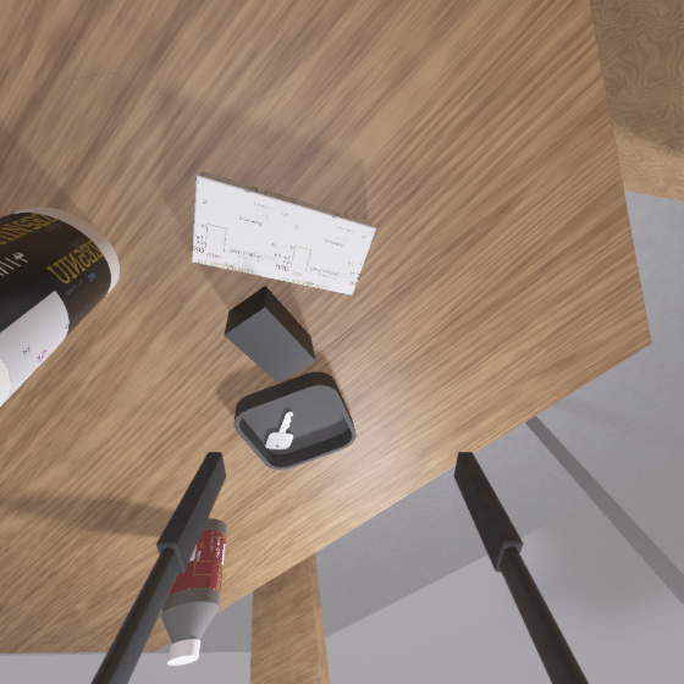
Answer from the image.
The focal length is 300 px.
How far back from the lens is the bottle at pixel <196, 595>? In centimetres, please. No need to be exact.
35 cm.

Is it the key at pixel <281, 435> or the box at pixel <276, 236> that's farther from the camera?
The key.

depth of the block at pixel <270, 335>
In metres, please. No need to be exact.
0.23 m.

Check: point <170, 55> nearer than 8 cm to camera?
No.

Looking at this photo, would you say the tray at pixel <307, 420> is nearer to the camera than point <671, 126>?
Yes.

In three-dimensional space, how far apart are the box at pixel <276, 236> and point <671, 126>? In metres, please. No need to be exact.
0.58 m.

